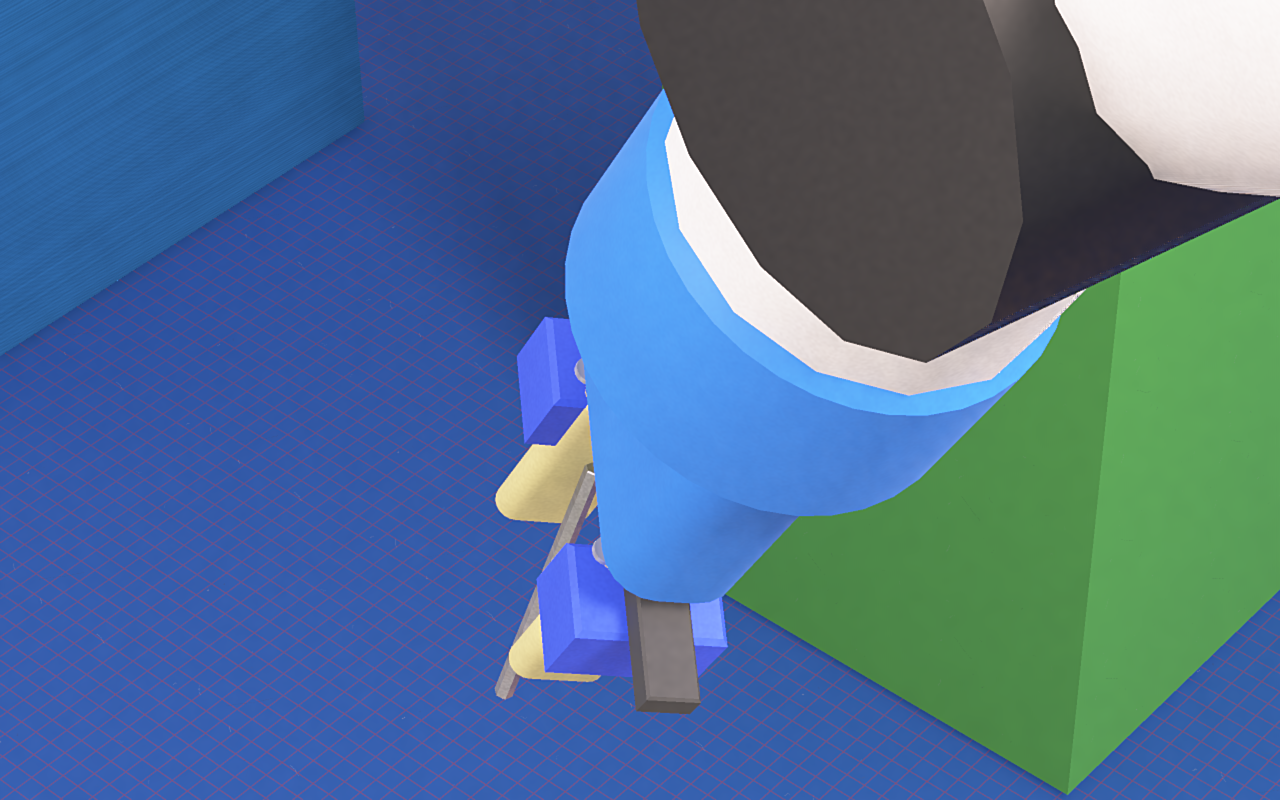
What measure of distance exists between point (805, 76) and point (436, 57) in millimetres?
2032

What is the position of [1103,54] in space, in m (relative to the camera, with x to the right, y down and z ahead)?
(0.053, -0.040, 0.384)

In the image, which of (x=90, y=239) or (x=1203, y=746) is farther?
(x=90, y=239)

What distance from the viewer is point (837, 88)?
0.418 meters

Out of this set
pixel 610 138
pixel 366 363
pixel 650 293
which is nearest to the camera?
pixel 650 293

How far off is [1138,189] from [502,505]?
0.230 metres

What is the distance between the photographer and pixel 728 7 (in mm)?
434

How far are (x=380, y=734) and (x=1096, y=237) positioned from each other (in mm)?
1545

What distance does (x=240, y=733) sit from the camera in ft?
6.321

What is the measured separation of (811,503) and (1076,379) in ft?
3.941

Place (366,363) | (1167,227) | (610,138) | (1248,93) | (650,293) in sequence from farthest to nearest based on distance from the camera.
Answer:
1. (610,138)
2. (366,363)
3. (650,293)
4. (1167,227)
5. (1248,93)

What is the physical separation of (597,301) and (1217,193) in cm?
11.6

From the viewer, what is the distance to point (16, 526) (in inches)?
81.19

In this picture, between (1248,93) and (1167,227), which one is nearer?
(1248,93)

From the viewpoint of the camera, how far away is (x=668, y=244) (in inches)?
18.99

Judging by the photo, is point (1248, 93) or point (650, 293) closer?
point (1248, 93)

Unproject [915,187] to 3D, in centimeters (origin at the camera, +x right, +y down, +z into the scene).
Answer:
(3.4, -2.6, 41.1)

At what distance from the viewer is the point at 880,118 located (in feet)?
1.352

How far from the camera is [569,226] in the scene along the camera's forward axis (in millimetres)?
2283

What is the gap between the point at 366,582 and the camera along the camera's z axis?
2.020 m

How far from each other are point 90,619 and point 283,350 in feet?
0.875

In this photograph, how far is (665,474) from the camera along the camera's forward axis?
0.530 metres

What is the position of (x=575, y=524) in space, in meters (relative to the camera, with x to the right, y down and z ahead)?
(-0.012, 0.022, 0.601)
